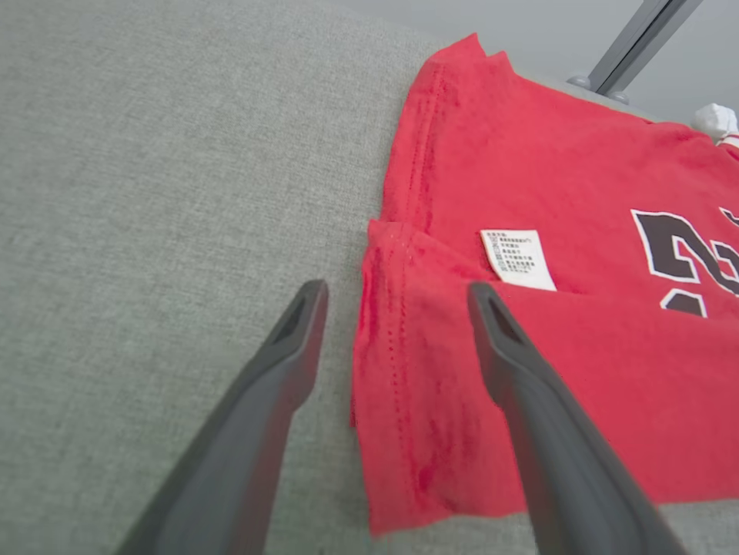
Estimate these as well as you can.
Depth comparison of the surface at column 403, row 518 and the surface at column 35, row 245: the farther is the surface at column 35, row 245.
From where the picture was taken, the surface at column 96, row 482 is about 0.11 meters away.
Between the surface at column 652, row 275 and the surface at column 58, row 191, the one that comes first in depth is the surface at column 58, row 191.
Straight-line distance, the surface at column 423, row 190 to the surface at column 96, row 482: 0.15 meters.
Straight-line distance, the surface at column 103, row 42 to the surface at column 35, row 245: 0.13 meters.
